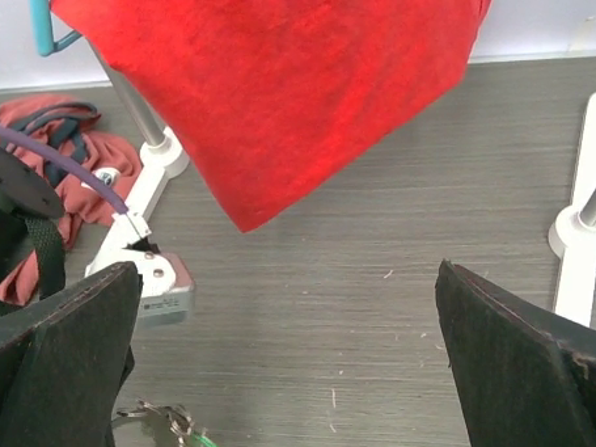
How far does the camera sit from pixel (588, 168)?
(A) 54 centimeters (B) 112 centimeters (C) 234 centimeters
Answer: (A)
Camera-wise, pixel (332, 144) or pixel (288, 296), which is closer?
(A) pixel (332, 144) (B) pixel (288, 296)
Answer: (A)
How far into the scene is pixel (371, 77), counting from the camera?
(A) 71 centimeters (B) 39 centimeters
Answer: (B)
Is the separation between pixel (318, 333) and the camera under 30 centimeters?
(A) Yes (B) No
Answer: (B)
